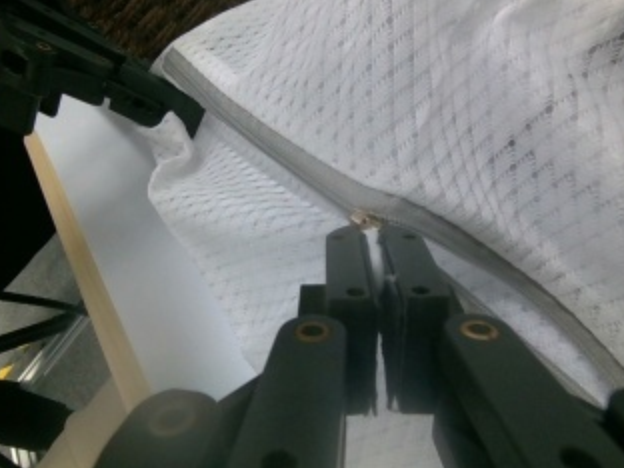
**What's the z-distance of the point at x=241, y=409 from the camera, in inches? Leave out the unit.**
2.5

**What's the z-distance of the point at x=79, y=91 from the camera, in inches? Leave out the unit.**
8.5

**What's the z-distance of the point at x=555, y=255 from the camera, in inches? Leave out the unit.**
4.8

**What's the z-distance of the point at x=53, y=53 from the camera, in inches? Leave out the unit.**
7.9

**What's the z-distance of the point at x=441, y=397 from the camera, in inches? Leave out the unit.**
3.0

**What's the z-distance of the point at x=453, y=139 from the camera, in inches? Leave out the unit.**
5.6

